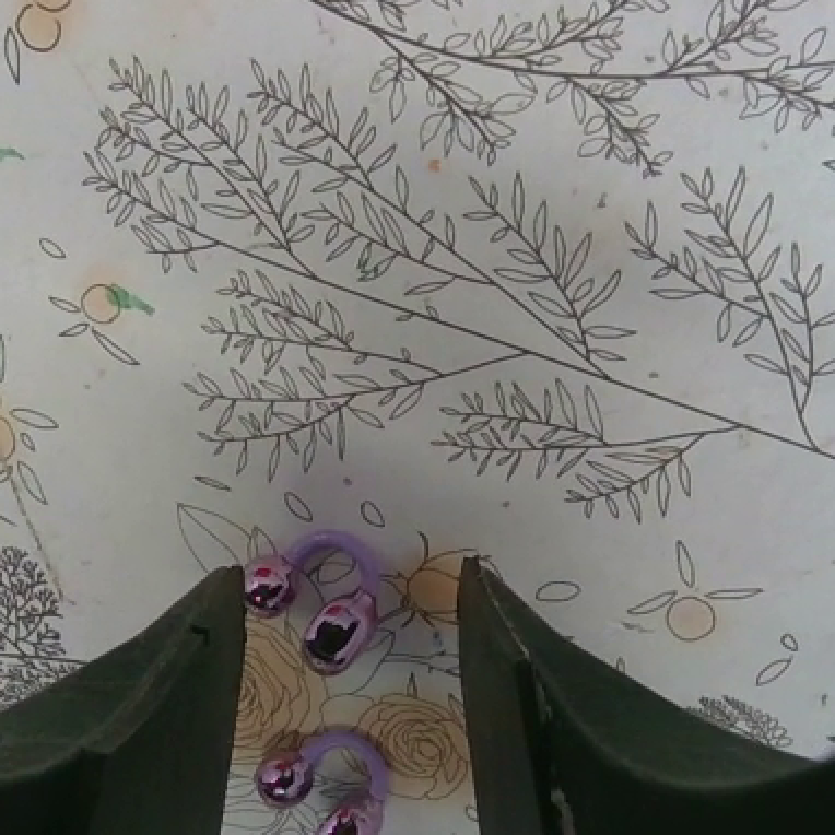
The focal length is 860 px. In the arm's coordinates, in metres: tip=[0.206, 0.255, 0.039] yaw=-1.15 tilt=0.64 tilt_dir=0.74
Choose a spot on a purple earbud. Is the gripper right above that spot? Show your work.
Purple earbud: pixel (346, 833)
Where the gripper would land: (383, 537)
Gap right in the image ~ -0.005 m
Gap up in the image ~ -0.062 m
Image right, in the arm's axes = (cos(yaw), sin(yaw)) = (cos(-1.15), sin(-1.15)) = (0.408, -0.913)
Image up, in the arm's axes = (-sin(yaw), cos(yaw)) = (0.913, 0.408)
Move = gap right * image right + gap up * image up = -0.005 * (0.408, -0.913) + (-0.062) * (0.913, 0.408) = (-0.059, -0.021) m
Target = tip + move = (0.206, 0.255) + (-0.059, -0.021) = (0.147, 0.234) m
Length of the move = sqrt((-0.059)**2 + (-0.021)**2) = 0.063 m
Lined up (within 0.02 m)? 0.063 >= 0.02, so no
